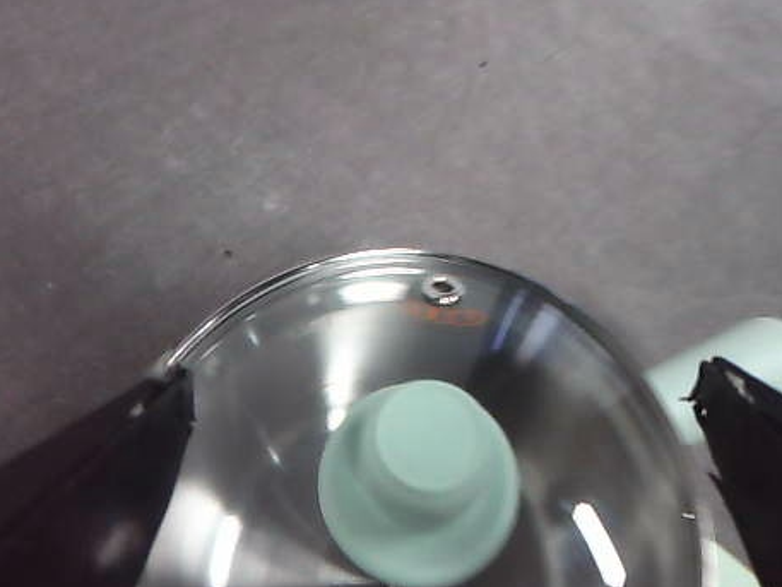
Jaw opening for the green knob in cm? Reply in plain English.
=> About 4.9 cm.
